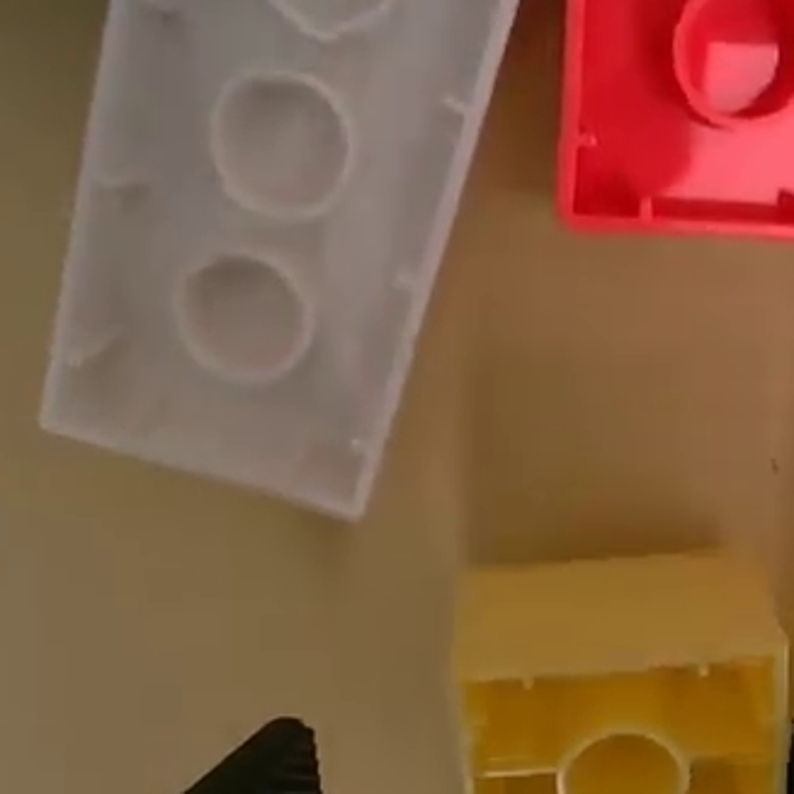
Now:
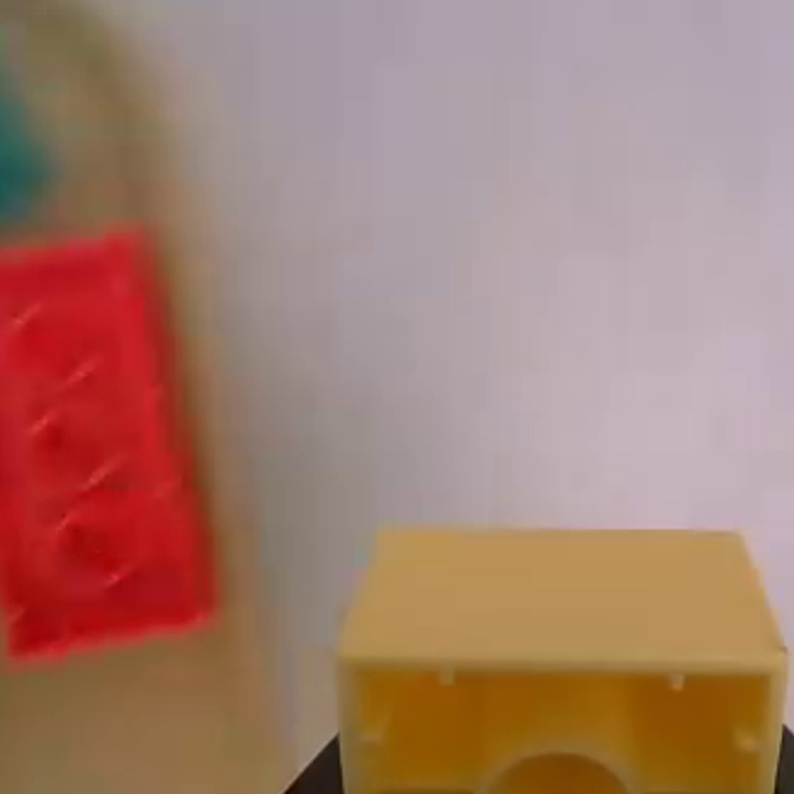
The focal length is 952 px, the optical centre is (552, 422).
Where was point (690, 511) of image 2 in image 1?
out of view
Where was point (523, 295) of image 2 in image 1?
out of view
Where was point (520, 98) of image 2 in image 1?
out of view
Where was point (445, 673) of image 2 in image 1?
moved
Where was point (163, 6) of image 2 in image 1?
out of view
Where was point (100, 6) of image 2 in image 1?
out of view
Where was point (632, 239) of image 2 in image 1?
out of view
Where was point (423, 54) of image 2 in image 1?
out of view
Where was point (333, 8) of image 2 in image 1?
out of view
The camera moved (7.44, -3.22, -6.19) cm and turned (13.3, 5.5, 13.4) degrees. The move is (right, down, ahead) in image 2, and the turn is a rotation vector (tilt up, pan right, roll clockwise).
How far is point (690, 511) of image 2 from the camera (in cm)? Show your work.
Match in image 1: out of view, so can't triangulate
Estimated depth: about 18.0 cm
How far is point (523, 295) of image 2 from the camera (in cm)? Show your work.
Match in image 1: out of view, so can't triangulate
Estimated depth: about 17.1 cm
